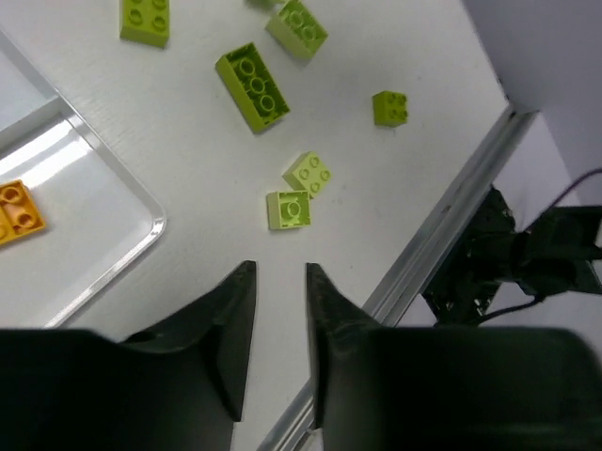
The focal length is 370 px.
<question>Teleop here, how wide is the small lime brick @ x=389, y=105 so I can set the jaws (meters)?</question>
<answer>around 0.036 m</answer>
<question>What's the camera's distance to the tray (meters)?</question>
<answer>around 0.257 m</answer>
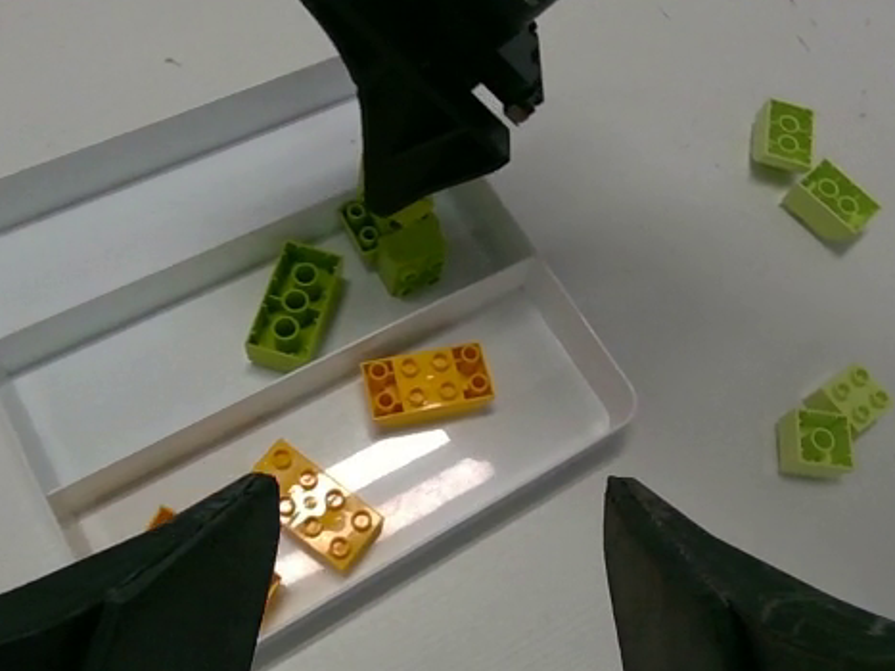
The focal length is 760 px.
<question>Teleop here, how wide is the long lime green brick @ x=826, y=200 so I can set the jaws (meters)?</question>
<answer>around 0.049 m</answer>
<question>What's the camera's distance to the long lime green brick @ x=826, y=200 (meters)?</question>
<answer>around 0.463 m</answer>
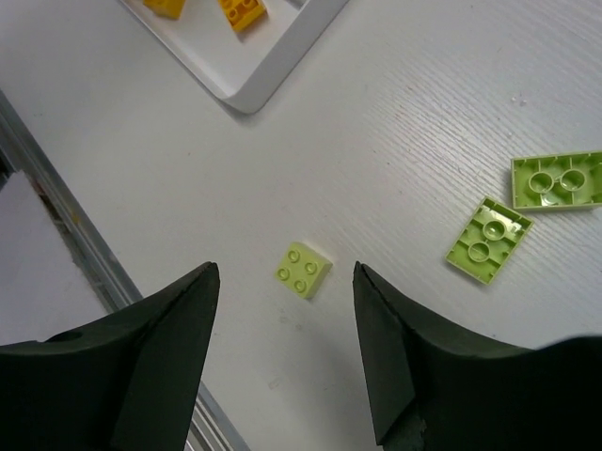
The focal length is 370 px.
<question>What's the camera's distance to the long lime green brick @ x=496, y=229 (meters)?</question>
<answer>around 0.230 m</answer>
